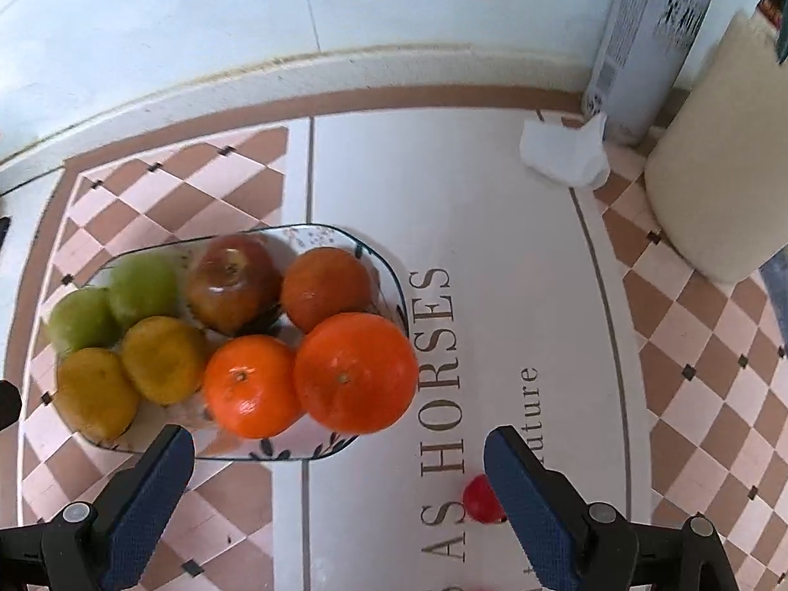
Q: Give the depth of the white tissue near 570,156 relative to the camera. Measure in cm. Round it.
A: 28cm.
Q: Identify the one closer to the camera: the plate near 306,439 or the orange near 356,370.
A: The orange.
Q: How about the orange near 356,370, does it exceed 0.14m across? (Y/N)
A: N.
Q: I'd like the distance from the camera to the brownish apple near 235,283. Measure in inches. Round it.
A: 9in.
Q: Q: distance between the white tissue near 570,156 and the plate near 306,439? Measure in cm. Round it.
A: 31cm.
